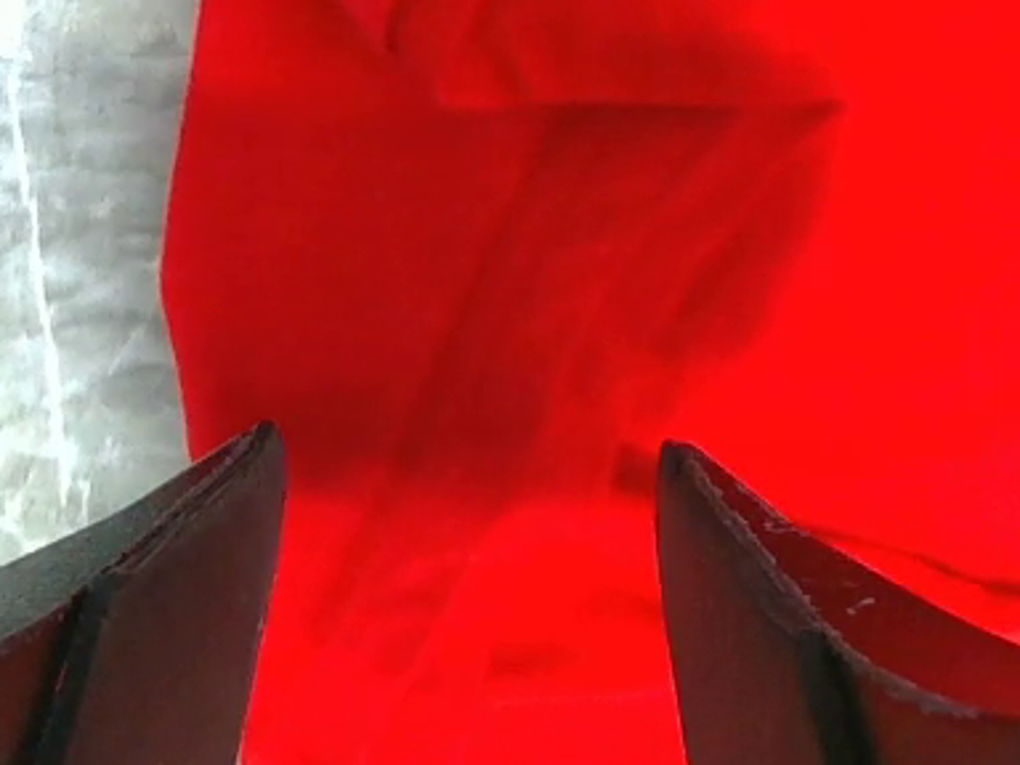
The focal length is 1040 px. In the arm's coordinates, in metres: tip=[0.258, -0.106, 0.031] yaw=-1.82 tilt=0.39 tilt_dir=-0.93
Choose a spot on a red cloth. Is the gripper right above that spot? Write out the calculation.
Red cloth: at (835, 88)
Going straight down, the gripper lands at: (445, 392)
Offset right in the image ≈ 0.055 m
Offset up in the image ≈ 0.046 m
Image right, in the arm's axes = (cos(yaw), sin(yaw)) = (cos(-1.82), sin(-1.82)) = (-0.247, -0.969)
Image up, in the arm's axes = (-sin(yaw), cos(yaw)) = (0.969, -0.247)
Move = offset right × image right + offset up × image up = 0.055 × (-0.247, -0.969) + 0.046 × (0.969, -0.247) = (0.031, -0.065) m
Goal = tip + move = (0.258, -0.106) + (0.031, -0.065) = (0.289, -0.171) m
Length of the move = √(0.031² + (-0.065)²) = 0.072 m
Lined up (within 0.02 m)? 0.072 ≥ 0.02, so no
